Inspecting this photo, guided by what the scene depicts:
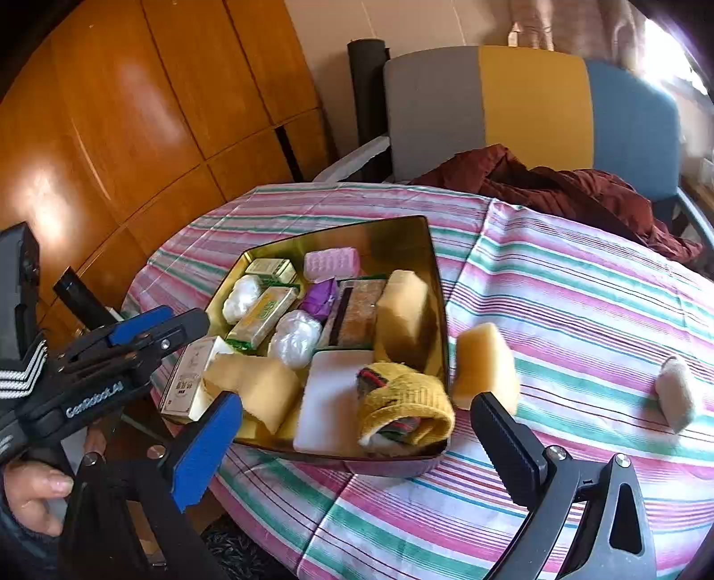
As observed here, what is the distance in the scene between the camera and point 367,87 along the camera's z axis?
33.39 inches

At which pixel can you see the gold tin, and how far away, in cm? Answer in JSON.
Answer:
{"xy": [419, 232], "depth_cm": 32.7}

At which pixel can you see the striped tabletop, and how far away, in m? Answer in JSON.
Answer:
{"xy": [580, 285], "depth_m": 0.249}

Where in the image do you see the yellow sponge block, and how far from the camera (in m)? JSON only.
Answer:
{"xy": [484, 366], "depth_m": 0.157}

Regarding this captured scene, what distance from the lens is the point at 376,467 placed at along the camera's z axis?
0.524 feet

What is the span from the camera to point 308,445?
0.611 ft

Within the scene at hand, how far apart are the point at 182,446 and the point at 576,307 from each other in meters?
0.35

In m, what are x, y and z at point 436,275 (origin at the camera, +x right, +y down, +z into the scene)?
(0.073, -0.033, 0.241)

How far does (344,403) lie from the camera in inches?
8.18

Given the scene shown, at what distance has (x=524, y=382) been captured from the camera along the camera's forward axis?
202 mm

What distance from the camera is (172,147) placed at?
2.191 feet

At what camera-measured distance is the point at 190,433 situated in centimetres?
7.4

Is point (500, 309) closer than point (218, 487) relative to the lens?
No

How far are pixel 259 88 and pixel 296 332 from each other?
1215mm

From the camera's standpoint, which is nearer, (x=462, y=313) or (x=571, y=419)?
(x=571, y=419)

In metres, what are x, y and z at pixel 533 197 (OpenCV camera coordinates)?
(0.333, -0.215, 0.404)

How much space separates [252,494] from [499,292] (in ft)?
1.07

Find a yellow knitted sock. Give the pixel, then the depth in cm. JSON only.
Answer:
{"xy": [401, 406], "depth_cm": 15.2}

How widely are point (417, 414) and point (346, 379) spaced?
0.292ft

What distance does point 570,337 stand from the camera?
214mm

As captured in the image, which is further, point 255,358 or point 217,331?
point 217,331
